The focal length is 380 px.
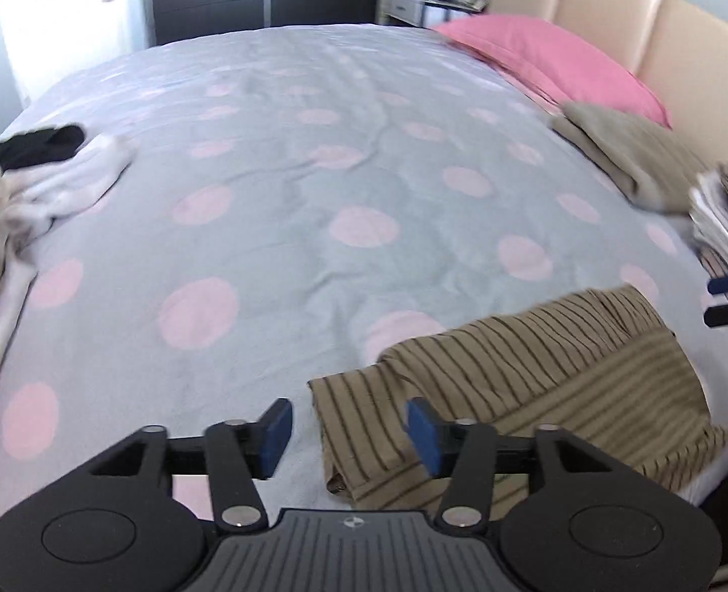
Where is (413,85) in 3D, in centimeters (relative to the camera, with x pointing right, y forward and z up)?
(11.1, 73.8, 46.7)

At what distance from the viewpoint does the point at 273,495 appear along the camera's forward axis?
0.218m

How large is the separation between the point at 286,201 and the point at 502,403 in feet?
1.042

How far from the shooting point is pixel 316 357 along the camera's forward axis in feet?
0.957

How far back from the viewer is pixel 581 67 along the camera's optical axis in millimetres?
785

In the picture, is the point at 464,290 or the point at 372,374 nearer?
the point at 372,374

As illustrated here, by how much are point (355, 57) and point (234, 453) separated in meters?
1.042

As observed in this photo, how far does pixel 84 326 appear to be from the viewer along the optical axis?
28.6 centimetres

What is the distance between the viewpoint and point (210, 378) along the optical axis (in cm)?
27.1

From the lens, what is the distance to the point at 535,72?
82.7cm

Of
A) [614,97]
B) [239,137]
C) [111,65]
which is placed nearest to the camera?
[239,137]

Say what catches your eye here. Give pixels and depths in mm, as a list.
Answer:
- striped garment [526,379]: 244 mm
- dotted bedspread [300,223]: 396 mm

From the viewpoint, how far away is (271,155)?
1.597 ft

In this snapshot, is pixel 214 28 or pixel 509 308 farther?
pixel 214 28

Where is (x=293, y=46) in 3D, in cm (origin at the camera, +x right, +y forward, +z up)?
(-20.5, 94.0, 75.7)

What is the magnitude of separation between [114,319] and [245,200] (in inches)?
7.96

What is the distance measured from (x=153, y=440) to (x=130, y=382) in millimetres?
227

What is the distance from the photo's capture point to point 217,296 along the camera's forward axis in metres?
0.323
